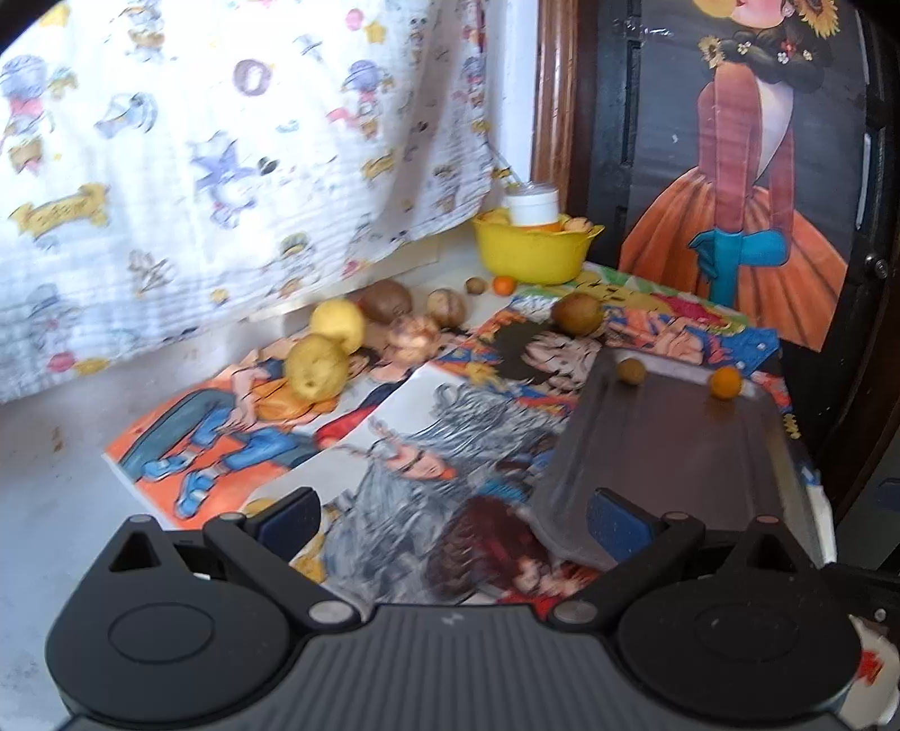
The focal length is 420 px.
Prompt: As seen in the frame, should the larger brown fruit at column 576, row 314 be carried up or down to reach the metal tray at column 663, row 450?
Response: down

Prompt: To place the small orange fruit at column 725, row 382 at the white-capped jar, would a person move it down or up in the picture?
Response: up

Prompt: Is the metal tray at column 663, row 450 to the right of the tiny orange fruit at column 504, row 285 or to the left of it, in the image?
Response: right

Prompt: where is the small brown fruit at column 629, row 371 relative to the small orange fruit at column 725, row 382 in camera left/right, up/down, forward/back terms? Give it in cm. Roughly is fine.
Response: left: 10, then up: 1, then forward: 3

